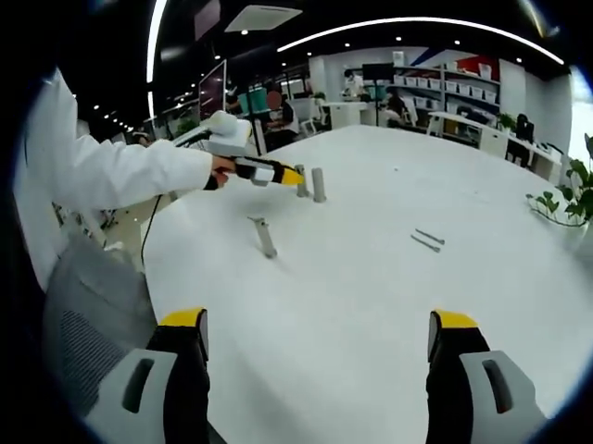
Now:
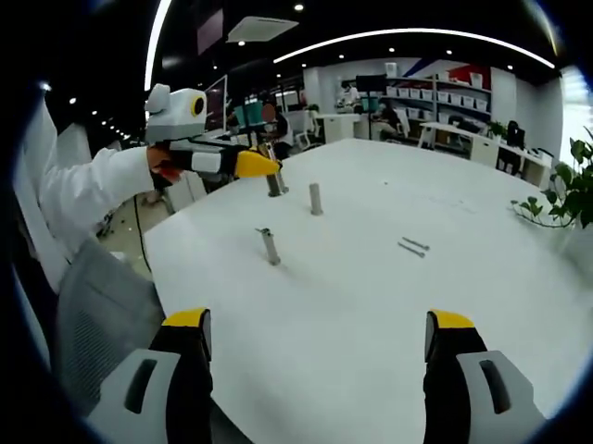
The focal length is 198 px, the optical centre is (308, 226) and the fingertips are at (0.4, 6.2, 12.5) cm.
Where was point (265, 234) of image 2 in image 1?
[258, 223]
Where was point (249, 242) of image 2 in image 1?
[244, 232]
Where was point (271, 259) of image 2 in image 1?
[267, 251]
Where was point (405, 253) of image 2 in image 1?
[418, 246]
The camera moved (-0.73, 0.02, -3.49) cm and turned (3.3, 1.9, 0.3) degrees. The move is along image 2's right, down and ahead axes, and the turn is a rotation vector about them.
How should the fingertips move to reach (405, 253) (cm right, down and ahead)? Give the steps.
Match in image 1: (418, 246)
Lens distortion: too large to triangulate
Depth ≈ 29.3 cm
Right of the camera ≈ 15.8 cm
Down from the camera ≈ 4.3 cm
Offset = (right, down, depth) - fingertips = (15.8, 4.3, 29.3) - (0.4, 6.2, 12.5) = (15.4, -1.9, 16.8) cm
If I closed now, would that point be between the fingertips? no
